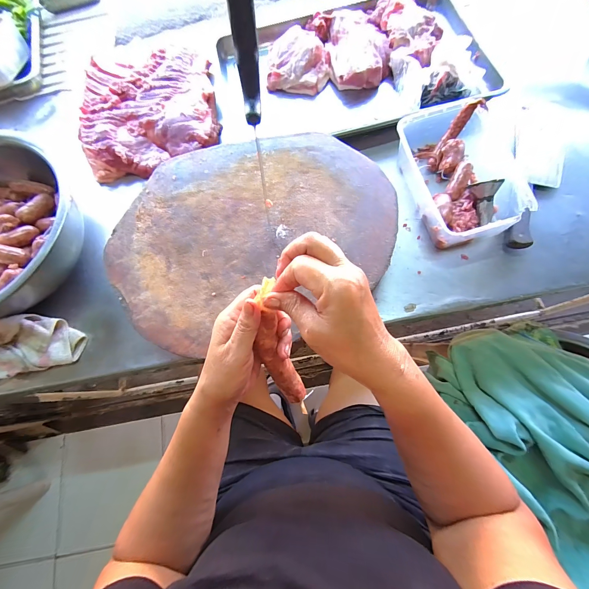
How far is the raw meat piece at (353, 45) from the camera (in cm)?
64.5
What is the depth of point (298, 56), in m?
0.620
